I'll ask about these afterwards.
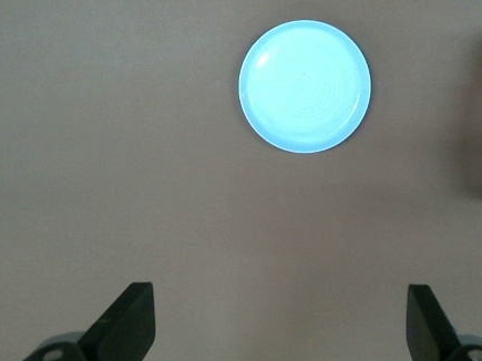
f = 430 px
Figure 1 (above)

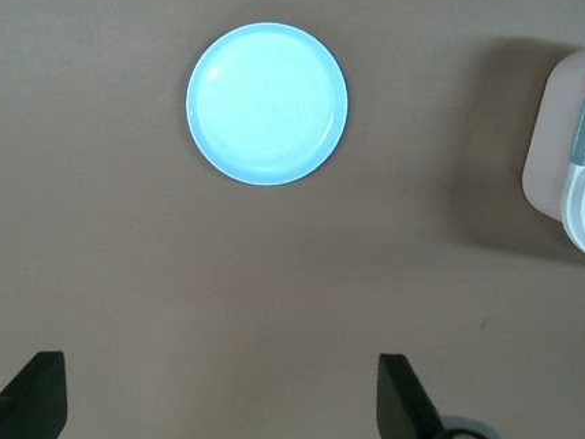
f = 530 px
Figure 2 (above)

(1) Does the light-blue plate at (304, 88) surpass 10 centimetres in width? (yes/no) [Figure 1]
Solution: Yes
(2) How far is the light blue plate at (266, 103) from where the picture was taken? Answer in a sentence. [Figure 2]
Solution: Relative to the camera, the light blue plate at (266, 103) sits at a depth of 62.0 centimetres.
